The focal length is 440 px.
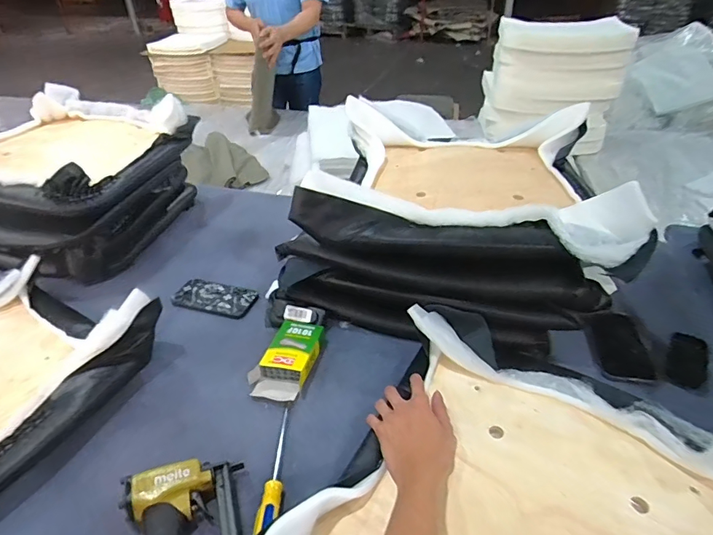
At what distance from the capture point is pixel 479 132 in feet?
7.64

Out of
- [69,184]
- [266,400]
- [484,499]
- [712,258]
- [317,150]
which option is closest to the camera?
[484,499]

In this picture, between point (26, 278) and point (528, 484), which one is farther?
point (26, 278)

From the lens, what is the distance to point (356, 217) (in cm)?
71.5

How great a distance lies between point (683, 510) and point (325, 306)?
1.954 ft

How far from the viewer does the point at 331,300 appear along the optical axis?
2.789ft

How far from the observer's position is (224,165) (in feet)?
5.96

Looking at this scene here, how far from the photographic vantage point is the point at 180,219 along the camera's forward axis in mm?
1222

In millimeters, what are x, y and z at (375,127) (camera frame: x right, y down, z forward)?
(45, -327, 1041)

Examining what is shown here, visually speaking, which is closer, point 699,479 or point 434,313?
point 699,479

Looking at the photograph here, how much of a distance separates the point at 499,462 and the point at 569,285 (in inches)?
11.63

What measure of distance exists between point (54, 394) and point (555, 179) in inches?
36.63

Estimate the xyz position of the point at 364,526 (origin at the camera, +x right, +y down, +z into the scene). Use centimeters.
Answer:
(1.0, 30.0, 51.5)

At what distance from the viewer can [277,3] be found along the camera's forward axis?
2.47 m

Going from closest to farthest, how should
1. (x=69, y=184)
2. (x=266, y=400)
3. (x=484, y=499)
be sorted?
1. (x=484, y=499)
2. (x=266, y=400)
3. (x=69, y=184)

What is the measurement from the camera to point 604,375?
731mm

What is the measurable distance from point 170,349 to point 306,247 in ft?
1.01

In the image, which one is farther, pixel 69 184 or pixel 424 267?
pixel 69 184

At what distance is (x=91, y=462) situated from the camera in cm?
64.5

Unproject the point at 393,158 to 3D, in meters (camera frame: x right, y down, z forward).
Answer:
(0.083, -0.247, 1.006)

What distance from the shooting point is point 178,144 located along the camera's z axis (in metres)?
1.08

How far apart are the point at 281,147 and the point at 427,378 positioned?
1623mm

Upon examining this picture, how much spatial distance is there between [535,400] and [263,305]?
1.700ft
